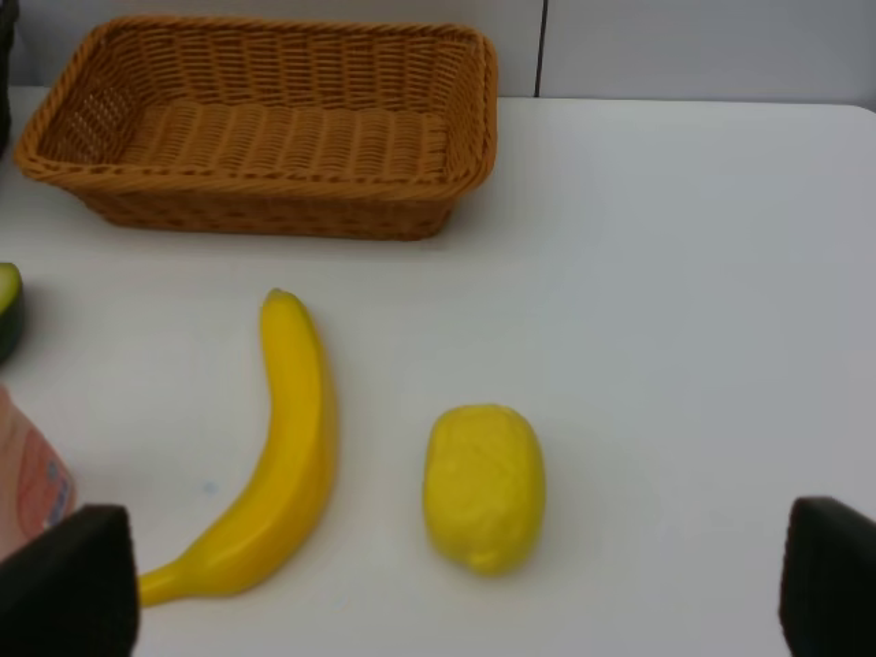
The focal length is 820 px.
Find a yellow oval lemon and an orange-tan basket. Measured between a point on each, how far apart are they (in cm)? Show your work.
Yellow oval lemon: at (485, 468), depth ≈ 37.3 cm
Orange-tan basket: at (181, 123), depth ≈ 63.1 cm
Offset across the image ≈ 30.9 cm
Depth offset = 63.1 - 37.3 = 25.8 cm
Total distance = √(offset across the image² + depth offset²) = √(30.9² + 25.8²) = 40.3 cm
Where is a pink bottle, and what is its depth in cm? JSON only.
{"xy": [37, 493], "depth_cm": 39.0}
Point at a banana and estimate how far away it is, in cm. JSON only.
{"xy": [275, 513], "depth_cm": 38.6}
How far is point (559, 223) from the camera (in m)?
0.57
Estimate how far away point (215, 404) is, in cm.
47.0
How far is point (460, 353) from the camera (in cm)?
49.0
